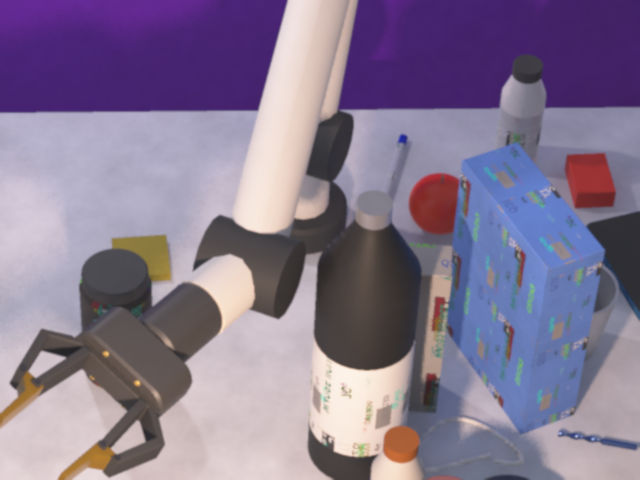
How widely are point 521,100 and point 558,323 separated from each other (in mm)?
349

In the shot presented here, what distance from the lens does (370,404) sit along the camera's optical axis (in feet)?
6.098

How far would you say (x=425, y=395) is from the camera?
6.500ft

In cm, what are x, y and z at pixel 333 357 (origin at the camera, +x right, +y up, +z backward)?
(1.1, -10.0, -182.9)

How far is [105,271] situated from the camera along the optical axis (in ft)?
6.323

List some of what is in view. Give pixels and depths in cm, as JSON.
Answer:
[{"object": "box", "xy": [521, 286], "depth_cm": 188.6}, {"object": "block", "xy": [590, 180], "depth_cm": 219.5}]

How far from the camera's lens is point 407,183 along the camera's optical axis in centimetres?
221.5

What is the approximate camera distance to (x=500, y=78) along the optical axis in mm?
2499

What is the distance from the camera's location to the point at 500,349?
1.968 metres

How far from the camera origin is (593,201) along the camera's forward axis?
7.192 ft

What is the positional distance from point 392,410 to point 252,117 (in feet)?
1.654

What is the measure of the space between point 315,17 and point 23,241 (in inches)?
17.15

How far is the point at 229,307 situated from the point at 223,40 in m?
0.732

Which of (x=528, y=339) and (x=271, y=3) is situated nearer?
(x=528, y=339)

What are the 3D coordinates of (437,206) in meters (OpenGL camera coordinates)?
(0.116, 0.033, -2.124)

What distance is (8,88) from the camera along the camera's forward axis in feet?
8.095

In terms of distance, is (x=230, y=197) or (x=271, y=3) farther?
(x=271, y=3)

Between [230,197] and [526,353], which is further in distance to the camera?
[230,197]
